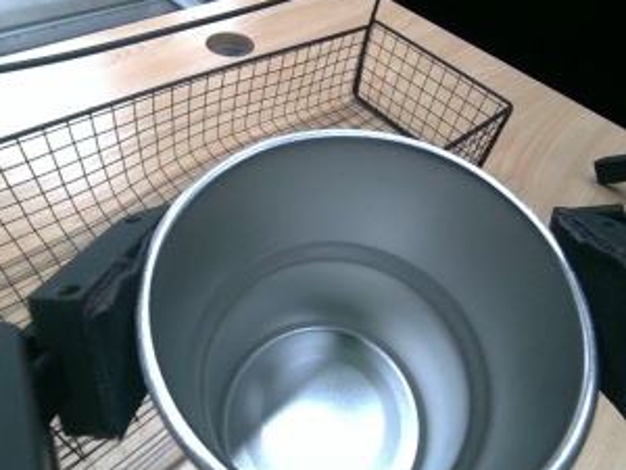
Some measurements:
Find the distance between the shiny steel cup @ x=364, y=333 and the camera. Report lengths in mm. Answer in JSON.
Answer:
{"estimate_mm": 118}
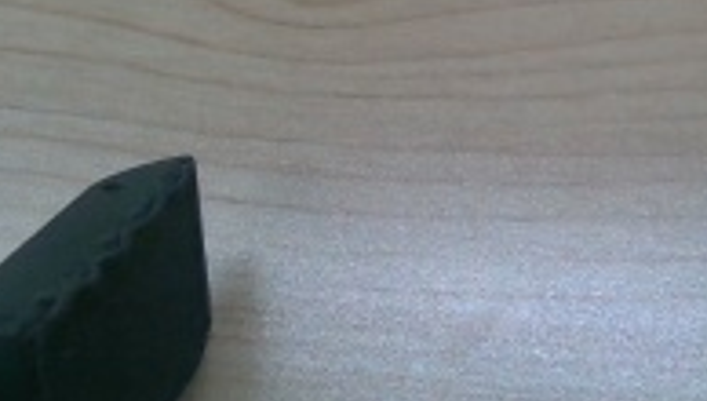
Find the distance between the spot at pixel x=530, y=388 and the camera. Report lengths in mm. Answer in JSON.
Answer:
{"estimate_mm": 102}
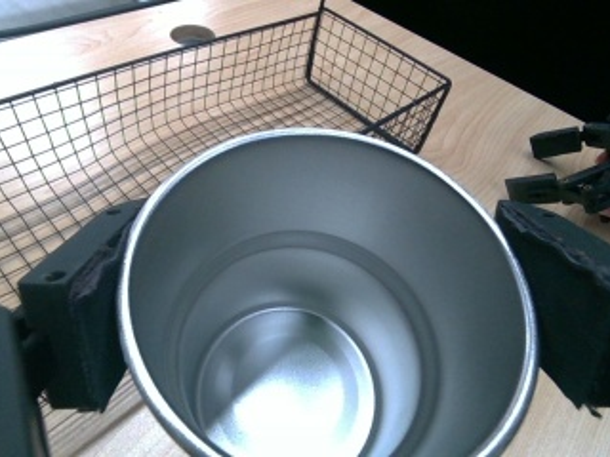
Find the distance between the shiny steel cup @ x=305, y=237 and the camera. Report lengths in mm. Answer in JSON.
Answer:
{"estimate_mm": 113}
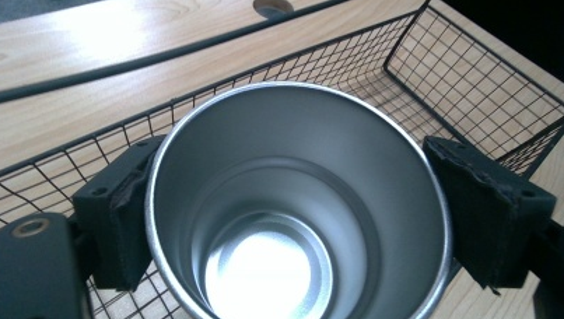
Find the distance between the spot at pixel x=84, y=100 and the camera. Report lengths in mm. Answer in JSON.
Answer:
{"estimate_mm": 241}
